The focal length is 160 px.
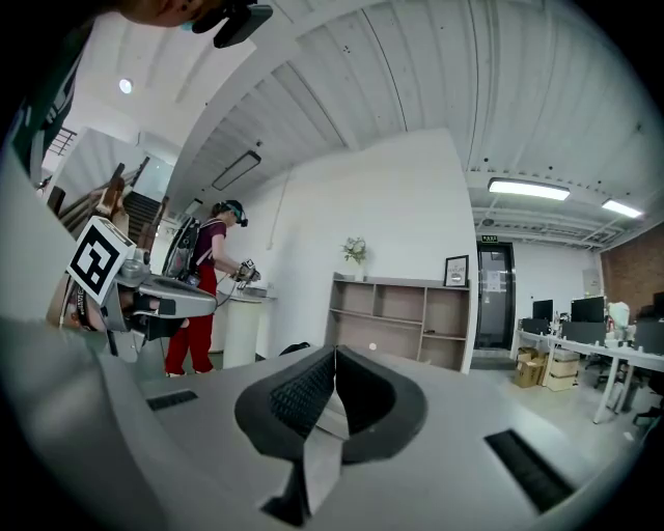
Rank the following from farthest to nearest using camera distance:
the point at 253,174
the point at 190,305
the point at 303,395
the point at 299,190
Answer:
the point at 253,174 → the point at 299,190 → the point at 190,305 → the point at 303,395

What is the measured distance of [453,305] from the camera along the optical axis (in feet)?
2.65

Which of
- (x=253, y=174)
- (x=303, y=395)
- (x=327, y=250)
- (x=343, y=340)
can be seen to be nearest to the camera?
(x=303, y=395)

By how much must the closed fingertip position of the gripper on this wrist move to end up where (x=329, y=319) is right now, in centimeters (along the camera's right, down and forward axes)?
(-3.1, 31.8, 96.9)

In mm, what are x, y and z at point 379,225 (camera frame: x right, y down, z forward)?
(345, -328, 1166)

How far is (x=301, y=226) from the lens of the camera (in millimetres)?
1564

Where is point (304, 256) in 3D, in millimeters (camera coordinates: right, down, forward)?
(-285, -104, 1454)

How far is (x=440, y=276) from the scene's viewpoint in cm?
88.9

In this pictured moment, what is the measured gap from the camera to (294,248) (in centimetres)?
154.3

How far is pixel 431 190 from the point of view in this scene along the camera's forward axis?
3.356 feet

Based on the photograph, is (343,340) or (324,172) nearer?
(343,340)

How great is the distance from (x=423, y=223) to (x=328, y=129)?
1.49 meters

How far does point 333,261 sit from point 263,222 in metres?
1.29

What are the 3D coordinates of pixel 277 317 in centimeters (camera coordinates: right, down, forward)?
(-56.4, 49.5, 145.1)

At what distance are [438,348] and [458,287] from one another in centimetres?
39.8

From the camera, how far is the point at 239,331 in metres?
1.07

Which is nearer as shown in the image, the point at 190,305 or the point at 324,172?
the point at 190,305

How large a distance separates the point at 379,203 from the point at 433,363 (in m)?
1.22

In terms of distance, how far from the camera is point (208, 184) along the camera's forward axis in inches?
92.13

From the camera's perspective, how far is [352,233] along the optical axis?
126.3cm

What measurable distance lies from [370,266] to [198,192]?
3887 mm

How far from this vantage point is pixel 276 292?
152.9 cm

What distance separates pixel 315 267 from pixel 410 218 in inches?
33.94

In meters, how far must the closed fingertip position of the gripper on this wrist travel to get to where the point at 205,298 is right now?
0.17

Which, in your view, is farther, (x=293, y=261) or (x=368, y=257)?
(x=293, y=261)

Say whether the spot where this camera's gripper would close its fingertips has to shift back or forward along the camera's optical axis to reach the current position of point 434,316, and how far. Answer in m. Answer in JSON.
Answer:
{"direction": "forward", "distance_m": 0.744}

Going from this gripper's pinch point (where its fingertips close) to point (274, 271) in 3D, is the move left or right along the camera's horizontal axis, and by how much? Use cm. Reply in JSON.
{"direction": "left", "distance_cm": 64.1}
